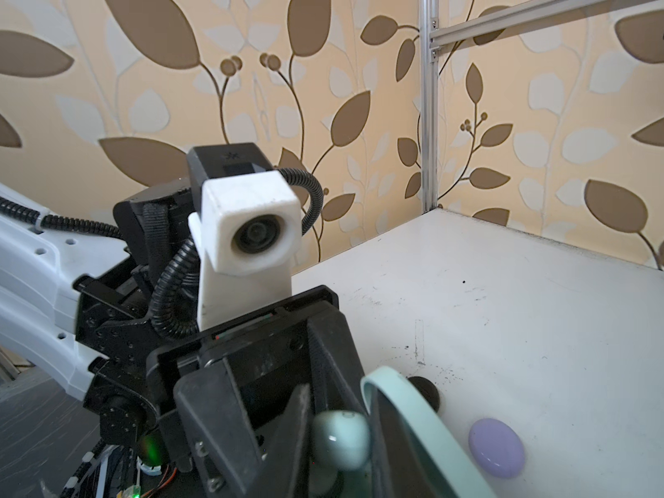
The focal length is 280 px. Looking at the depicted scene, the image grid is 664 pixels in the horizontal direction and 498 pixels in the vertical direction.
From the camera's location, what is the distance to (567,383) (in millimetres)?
335

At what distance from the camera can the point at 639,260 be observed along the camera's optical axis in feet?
1.676

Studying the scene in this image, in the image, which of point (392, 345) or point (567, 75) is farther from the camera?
point (567, 75)

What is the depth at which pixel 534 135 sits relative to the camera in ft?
1.935

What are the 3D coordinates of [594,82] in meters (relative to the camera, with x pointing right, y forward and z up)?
(0.469, 0.480, 0.279)

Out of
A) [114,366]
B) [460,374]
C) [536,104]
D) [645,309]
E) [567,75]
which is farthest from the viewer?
[536,104]

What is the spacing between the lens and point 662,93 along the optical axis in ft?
1.374

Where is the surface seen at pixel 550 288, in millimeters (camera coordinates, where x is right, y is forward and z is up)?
(380, 478, -63)

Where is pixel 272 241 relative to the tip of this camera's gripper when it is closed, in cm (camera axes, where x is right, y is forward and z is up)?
(-2.5, 1.8, 5.1)

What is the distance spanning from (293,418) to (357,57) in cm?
73.3

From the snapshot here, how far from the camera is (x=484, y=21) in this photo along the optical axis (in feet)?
1.897

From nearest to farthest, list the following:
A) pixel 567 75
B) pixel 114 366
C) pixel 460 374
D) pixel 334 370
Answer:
pixel 334 370 → pixel 114 366 → pixel 460 374 → pixel 567 75

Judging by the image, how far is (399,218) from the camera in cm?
87.1

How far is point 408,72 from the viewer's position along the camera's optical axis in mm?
726

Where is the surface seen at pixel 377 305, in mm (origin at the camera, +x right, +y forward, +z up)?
(84, 512, -96)

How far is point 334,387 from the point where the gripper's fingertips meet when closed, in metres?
0.053

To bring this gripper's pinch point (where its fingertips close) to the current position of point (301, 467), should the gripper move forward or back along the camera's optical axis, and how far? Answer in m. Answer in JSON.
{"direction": "back", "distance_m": 0.029}

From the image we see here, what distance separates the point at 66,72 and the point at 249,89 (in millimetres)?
272

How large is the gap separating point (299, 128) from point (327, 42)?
17.8 centimetres

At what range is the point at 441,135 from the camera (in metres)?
0.790

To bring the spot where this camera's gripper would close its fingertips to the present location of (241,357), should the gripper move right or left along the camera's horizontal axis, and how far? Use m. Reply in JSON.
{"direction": "left", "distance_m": 0.044}

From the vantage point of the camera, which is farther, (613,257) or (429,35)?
(429,35)

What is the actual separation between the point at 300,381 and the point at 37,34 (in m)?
0.581

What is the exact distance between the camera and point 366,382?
0.312 feet

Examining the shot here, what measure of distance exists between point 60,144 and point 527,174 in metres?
0.894

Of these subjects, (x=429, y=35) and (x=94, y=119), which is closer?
(x=94, y=119)

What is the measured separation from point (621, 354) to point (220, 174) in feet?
1.667
